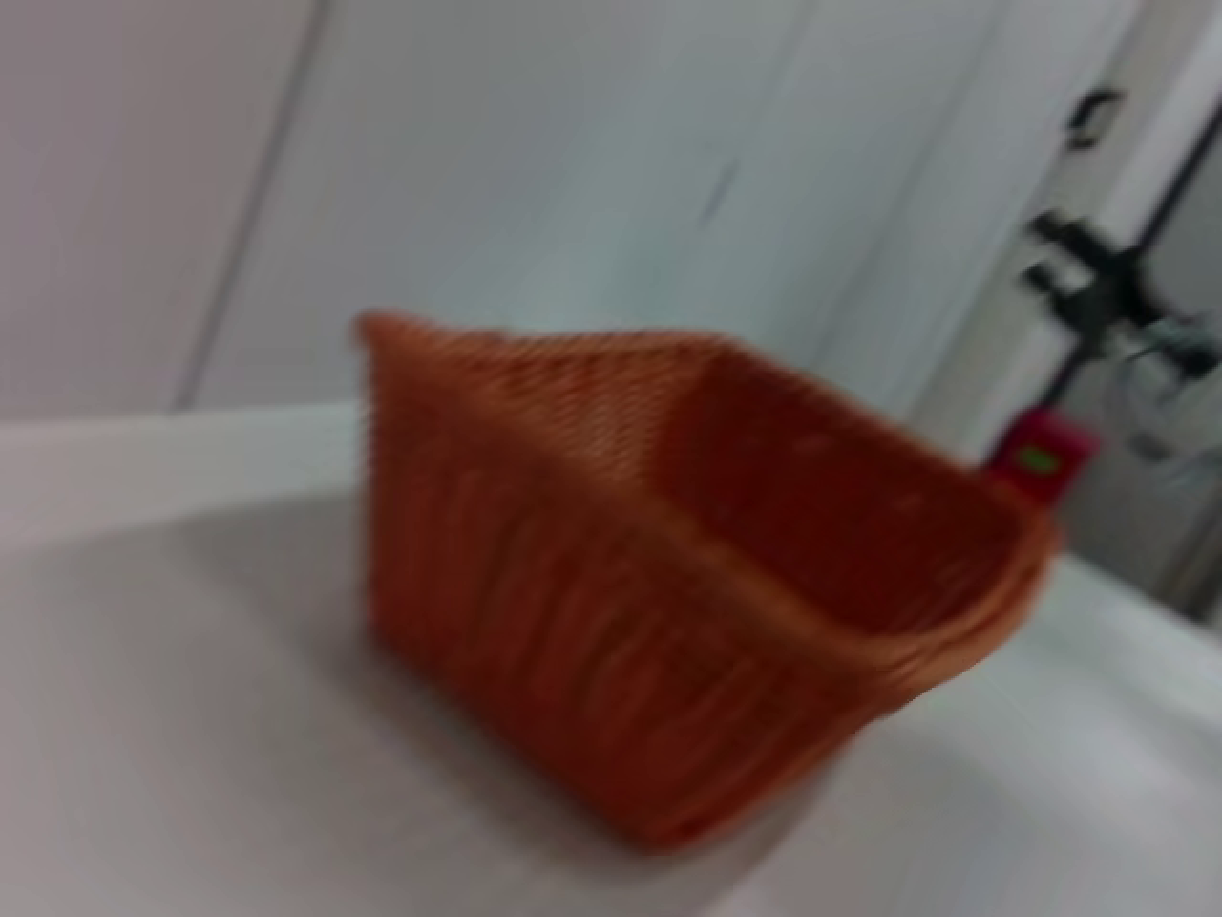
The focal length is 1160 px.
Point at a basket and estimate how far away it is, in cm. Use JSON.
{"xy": [669, 575], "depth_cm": 30.5}
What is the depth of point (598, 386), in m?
0.532
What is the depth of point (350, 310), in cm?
56.7
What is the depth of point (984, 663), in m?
0.645
